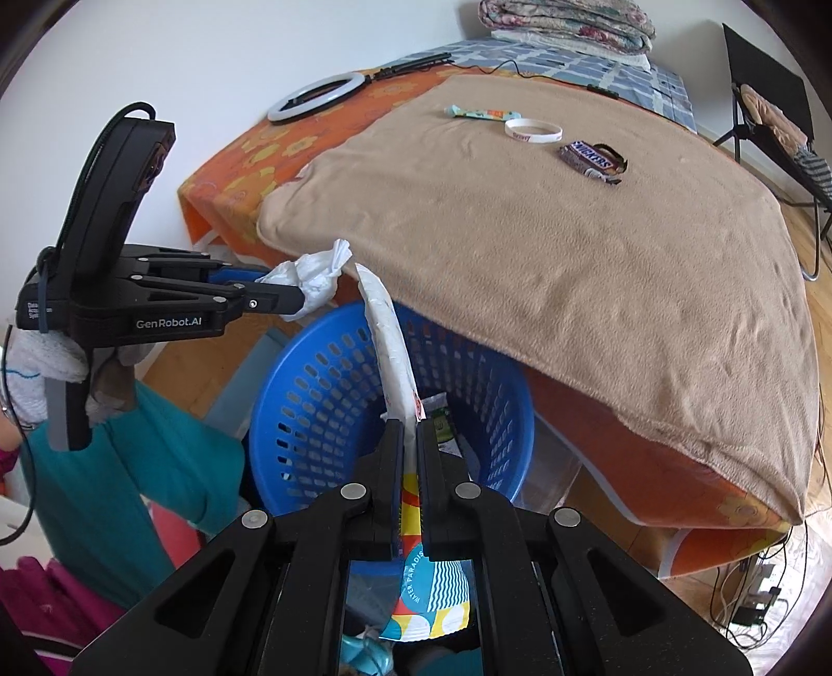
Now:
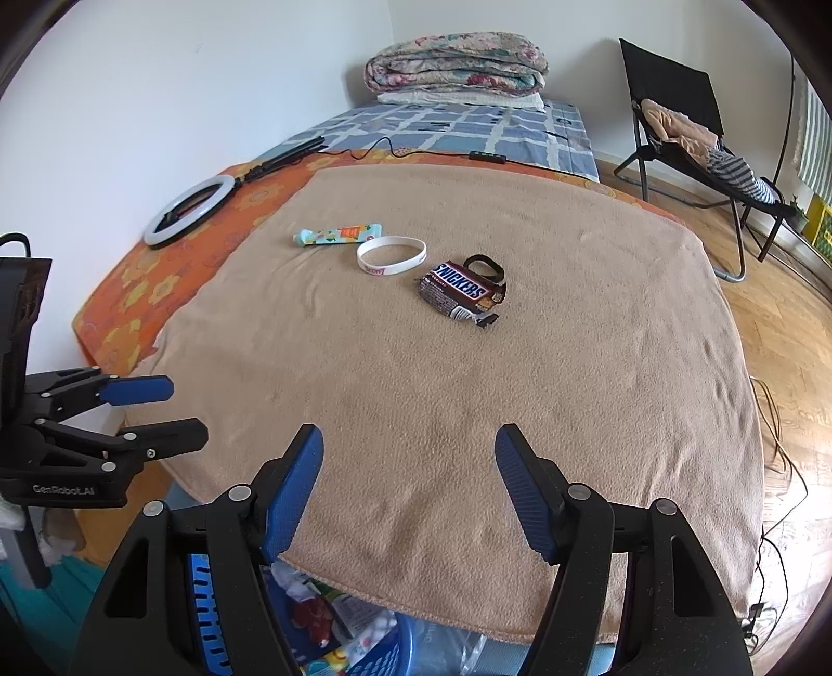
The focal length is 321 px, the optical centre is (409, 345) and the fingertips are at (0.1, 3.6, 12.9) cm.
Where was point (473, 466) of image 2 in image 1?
[609, 264]
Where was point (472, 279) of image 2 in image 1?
[600, 155]
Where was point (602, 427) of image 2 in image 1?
[700, 272]
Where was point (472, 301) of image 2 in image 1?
[601, 169]
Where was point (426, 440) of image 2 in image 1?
[572, 240]
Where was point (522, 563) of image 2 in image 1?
[649, 349]
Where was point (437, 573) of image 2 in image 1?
[583, 337]
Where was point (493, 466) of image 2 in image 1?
[623, 268]
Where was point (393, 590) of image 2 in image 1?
[543, 350]
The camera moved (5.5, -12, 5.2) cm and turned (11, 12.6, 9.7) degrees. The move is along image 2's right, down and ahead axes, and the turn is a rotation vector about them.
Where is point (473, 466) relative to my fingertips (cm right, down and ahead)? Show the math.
Same point in image 1: (609, 264)
Lens distortion: too large to triangulate
Depth by eye ≈ 19.6 cm
Right of the camera ≈ 4.2 cm
Down from the camera ≈ 7.8 cm
Offset = (right, down, depth) − fingertips = (4.2, 7.8, 19.6) − (0.1, 3.6, 12.9) = (4.1, 4.2, 6.7) cm
Between the fingers? no
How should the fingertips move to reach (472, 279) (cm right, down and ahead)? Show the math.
Same point in image 1: (600, 155)
Lens distortion: too large to triangulate
Depth by eye ≈ 28.0 cm
Right of the camera ≈ 5.7 cm
Down from the camera ≈ -6.0 cm
Offset = (right, down, depth) − fingertips = (5.7, -6.0, 28.0) − (0.1, 3.6, 12.9) = (5.6, -9.6, 15.1) cm
Between the fingers? no
